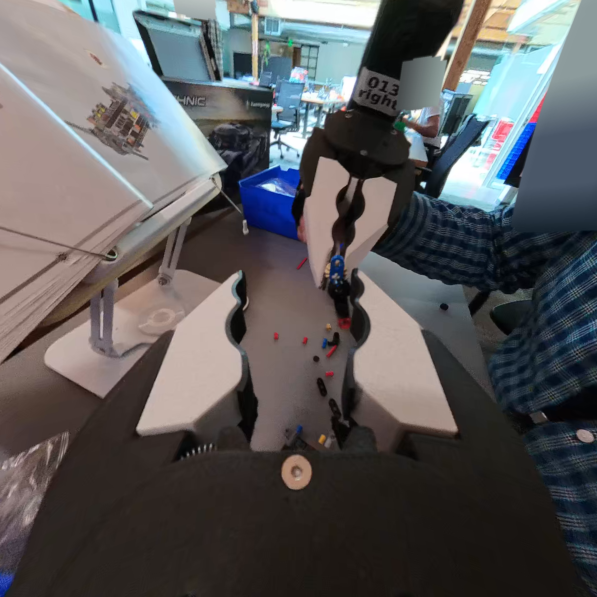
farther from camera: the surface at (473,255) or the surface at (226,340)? surface at (473,255)
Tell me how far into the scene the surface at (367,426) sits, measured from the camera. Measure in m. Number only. 0.069
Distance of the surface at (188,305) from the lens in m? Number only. 0.385
